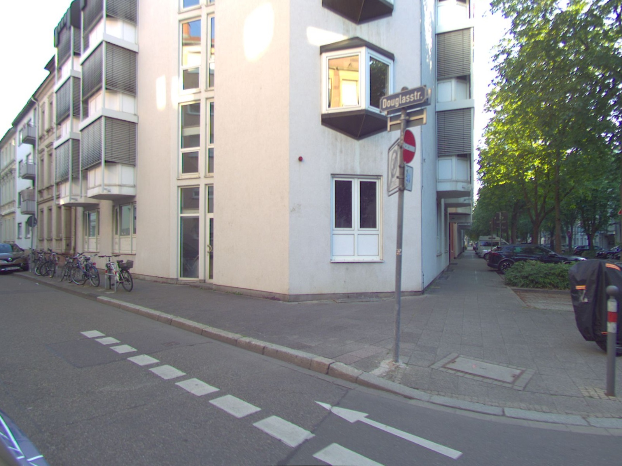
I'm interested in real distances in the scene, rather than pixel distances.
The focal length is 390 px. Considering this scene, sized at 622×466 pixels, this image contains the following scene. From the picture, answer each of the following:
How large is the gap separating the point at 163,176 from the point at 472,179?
11.1 m

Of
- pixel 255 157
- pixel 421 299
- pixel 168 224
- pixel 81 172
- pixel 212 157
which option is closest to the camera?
pixel 421 299

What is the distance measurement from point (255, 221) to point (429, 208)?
5.41 metres

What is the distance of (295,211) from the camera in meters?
9.22

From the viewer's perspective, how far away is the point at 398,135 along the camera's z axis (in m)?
4.99

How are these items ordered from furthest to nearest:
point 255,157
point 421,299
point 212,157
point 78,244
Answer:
point 78,244 → point 212,157 → point 255,157 → point 421,299

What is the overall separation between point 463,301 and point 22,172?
33.4m

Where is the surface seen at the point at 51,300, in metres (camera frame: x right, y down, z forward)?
(-7.25, 1.85, 10.87)

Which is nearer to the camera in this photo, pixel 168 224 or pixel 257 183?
pixel 257 183

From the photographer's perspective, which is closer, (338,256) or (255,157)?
(338,256)

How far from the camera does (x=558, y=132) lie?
11712mm

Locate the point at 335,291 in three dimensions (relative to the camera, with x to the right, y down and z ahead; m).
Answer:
(0.59, 1.37, 9.41)

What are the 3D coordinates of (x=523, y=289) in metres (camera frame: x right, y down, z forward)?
(6.61, 1.69, 12.03)

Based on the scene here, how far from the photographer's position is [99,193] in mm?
15326

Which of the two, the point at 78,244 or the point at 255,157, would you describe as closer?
the point at 255,157

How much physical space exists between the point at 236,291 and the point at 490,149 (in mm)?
24537

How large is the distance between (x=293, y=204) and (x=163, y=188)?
6861mm

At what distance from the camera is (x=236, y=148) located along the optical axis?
1084 centimetres

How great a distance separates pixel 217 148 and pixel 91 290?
6.17 m

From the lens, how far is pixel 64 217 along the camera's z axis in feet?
76.0

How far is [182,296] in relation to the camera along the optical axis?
10.9 m

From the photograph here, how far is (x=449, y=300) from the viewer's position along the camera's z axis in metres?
9.09

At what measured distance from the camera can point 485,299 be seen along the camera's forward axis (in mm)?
9346
